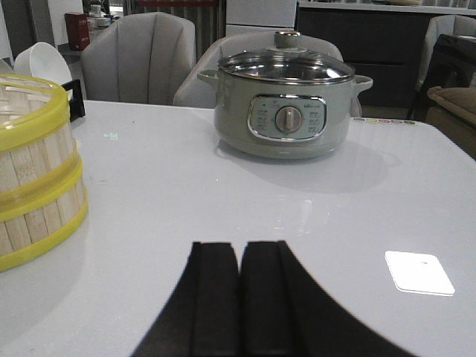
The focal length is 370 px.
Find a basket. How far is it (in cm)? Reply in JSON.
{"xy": [43, 200], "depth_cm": 37.5}
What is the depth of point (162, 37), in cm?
151.5
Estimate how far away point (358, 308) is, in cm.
33.1
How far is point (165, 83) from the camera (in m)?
1.513
